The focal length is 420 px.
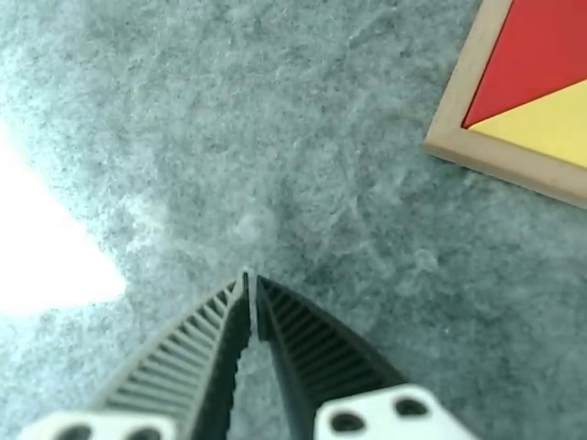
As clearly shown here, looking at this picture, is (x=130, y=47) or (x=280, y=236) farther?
(x=130, y=47)

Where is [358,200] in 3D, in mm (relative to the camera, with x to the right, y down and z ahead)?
(26, -6, 141)

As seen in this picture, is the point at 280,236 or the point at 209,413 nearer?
the point at 209,413

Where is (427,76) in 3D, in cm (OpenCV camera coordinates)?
(5.1, -5.0, 14.8)

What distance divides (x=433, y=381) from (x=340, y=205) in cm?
6.3

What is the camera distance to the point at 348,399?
79 millimetres

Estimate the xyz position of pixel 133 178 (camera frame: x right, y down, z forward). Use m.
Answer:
(-0.058, -0.015, 0.161)

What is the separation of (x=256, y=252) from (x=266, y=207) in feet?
0.054

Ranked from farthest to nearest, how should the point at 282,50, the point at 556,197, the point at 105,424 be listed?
the point at 282,50, the point at 556,197, the point at 105,424

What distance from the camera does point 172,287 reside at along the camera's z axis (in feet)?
0.492

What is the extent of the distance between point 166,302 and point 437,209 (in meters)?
0.099

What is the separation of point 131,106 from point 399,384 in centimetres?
14.4

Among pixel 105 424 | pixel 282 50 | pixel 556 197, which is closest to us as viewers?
pixel 105 424

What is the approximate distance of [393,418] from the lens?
2.83 inches

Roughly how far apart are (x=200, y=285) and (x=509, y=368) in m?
0.103

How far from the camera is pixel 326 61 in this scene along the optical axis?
15.6 cm

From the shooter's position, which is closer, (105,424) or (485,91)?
(105,424)

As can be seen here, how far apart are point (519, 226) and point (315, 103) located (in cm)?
8.0

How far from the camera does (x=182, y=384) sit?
8.7 centimetres

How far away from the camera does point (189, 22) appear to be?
0.170 m

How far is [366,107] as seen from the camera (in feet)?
0.491

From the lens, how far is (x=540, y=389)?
0.126m

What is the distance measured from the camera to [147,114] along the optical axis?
0.166 metres
